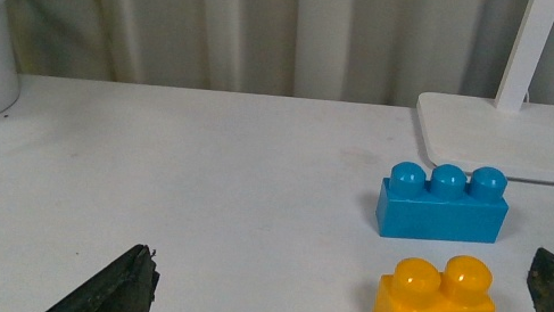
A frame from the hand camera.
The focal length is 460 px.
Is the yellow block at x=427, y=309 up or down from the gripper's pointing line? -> down
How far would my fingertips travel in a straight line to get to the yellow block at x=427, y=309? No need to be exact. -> 186 millimeters
